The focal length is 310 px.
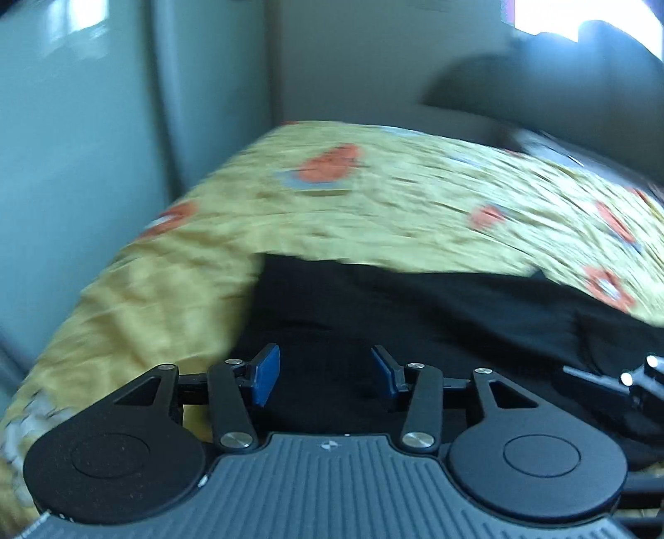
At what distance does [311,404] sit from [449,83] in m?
1.473

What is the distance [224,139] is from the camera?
3.456ft

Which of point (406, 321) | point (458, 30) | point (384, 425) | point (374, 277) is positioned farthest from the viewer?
point (458, 30)

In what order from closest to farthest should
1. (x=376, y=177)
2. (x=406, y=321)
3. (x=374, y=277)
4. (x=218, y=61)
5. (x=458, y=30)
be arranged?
(x=406, y=321) → (x=374, y=277) → (x=376, y=177) → (x=218, y=61) → (x=458, y=30)

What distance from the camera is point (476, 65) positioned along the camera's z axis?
3.398ft

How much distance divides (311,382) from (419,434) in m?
0.140

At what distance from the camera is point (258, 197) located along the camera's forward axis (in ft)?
1.308

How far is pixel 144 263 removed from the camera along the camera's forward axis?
0.287 m

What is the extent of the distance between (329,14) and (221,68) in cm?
62.1

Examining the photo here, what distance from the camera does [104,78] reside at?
0.478 meters

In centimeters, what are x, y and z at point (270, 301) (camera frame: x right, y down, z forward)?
(-4.8, 1.9, 25.4)

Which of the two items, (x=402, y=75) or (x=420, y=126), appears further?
(x=420, y=126)

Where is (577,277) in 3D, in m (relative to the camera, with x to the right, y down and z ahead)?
(0.317, -0.001, 0.299)

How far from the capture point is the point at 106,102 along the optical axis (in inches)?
20.30

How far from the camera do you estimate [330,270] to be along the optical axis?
0.887 ft

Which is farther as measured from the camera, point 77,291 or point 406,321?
point 77,291

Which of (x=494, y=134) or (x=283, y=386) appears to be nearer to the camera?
(x=283, y=386)

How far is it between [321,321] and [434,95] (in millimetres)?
1393

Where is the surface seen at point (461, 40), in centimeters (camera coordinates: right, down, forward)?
(59.8, -106.7, 98.4)

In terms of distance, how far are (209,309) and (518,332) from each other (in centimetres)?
25.6

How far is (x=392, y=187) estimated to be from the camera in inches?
17.25

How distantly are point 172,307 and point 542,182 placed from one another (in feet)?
2.262

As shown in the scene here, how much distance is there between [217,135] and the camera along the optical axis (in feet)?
3.293
